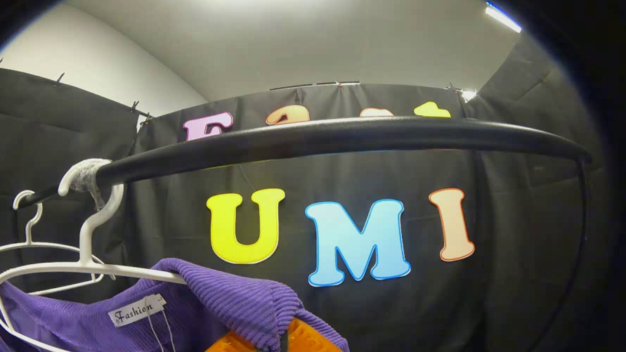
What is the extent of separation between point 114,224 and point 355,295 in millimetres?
1106

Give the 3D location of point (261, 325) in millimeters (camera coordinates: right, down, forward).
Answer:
(-23, 84, 87)

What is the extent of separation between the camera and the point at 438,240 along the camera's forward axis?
0.725 m

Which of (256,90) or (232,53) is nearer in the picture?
(232,53)

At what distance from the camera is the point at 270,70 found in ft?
7.847

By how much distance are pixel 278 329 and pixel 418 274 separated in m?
0.768

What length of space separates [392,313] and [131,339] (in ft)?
2.567

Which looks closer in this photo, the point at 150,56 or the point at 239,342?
the point at 239,342

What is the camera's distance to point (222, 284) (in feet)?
0.348

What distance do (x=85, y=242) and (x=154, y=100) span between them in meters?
2.057

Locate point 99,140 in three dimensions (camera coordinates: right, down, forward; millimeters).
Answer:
(-1067, -282, 765)

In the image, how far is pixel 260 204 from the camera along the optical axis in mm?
842

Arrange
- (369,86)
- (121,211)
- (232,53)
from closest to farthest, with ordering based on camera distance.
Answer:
(121,211) → (369,86) → (232,53)

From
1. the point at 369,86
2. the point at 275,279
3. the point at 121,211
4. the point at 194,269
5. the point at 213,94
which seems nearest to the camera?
the point at 194,269

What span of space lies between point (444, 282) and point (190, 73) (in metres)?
2.936

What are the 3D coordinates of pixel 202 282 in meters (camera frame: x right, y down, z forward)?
(-0.062, 0.068, 0.104)

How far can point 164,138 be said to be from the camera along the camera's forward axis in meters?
1.016

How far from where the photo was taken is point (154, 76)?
1.538m

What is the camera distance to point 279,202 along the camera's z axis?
84.1cm

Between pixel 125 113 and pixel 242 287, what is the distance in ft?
4.847

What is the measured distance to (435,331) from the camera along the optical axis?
57.4cm

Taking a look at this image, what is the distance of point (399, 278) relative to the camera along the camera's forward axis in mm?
670

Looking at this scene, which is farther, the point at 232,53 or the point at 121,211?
the point at 232,53
